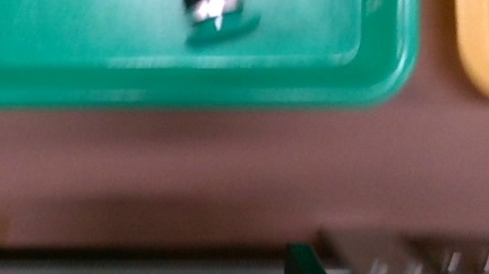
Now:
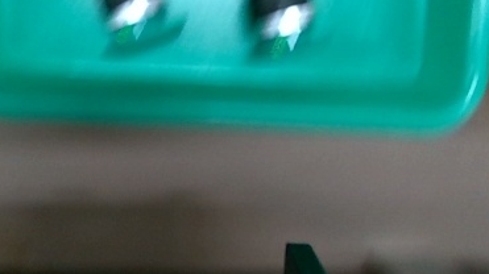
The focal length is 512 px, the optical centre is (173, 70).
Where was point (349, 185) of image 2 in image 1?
[296, 159]
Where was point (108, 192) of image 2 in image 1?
[74, 173]
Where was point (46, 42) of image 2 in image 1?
[11, 41]
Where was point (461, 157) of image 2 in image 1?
[406, 129]
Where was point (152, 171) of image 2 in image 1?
[111, 153]
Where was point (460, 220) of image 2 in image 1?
[408, 190]
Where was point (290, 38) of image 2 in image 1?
[216, 22]
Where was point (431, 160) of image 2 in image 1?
[375, 132]
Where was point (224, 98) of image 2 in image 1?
[166, 82]
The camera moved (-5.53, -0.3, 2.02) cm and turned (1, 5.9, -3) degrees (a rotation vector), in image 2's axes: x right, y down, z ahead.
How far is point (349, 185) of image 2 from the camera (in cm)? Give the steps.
Same point in image 1: (296, 159)
Lens distortion: small
Without the rotation = (296, 159) rotated by (-1, -5.9, 3) degrees = (237, 171)
Parallax in x = 237 - 349 = -112 px
Pixels from centre = 237 - 173 = 64 px
Depth = (focal length · move right - pixels from centre · move ahead) / parallax = (512 · (-5.53) - 64 · 2.02) / (-112) = (-2831.36 - 129.28) / (-112) = -2960.64 / (-112) = 26.4 cm
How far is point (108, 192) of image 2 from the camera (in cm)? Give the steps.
Same point in image 1: (74, 173)
Lens distortion: small
Without the rotation = (74, 173) rotated by (-1, -5.9, 3) degrees = (12, 178)
Parallax in x = 12 - 108 = -96 px
Pixels from centre = 12 - 173 = -161 px
Depth = (focal length · move right - pixels from centre · move ahead) / parallax = (512 · (-5.53) - (-161) · 2.02) / (-96) = (-2831.36 - (-325.22)) / (-96) = -2506.14 / (-96) = 26.1 cm
